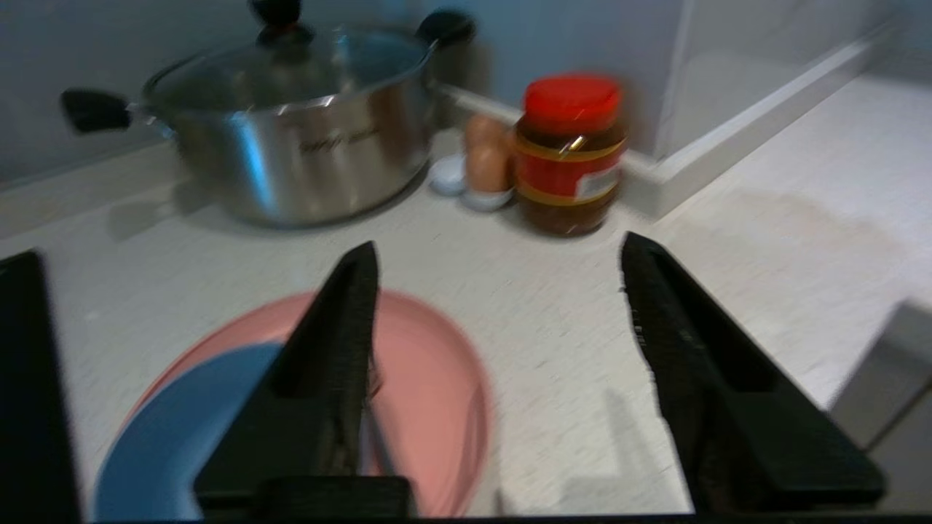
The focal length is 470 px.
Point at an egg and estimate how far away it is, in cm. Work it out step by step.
Location: (486, 157)
Edge pixels: (487, 145), (488, 192)
Size in the image = √((488 - 487)² + (192 - 145)²) = 47 px
Real size ≈ 4.0 cm
Distance = focal length × real size / size in the image = 470 × 4.0 / 47 = 40.0 cm
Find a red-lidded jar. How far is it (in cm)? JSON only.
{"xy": [571, 143], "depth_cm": 34.0}
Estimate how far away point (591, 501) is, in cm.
23.5
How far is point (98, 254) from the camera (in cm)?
43.8
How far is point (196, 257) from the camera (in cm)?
42.1
